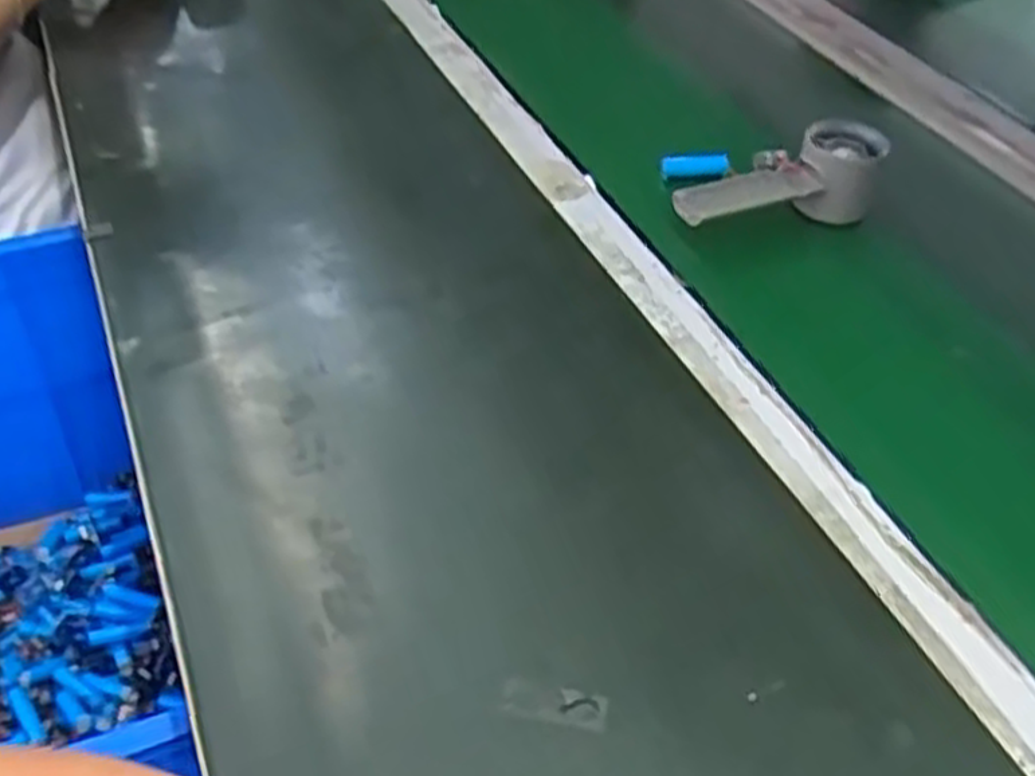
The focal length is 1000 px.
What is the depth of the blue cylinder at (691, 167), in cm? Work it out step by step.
Edge pixels: (659, 168), (731, 165)
True size ≈ 5.4 cm
Apparent size = √((731 - 659)² + (168 - 165)²) = 72 px
Distance from the camera = focal length × true size / apparent size = 1000 × 5.4 / 72 = 75.0 cm
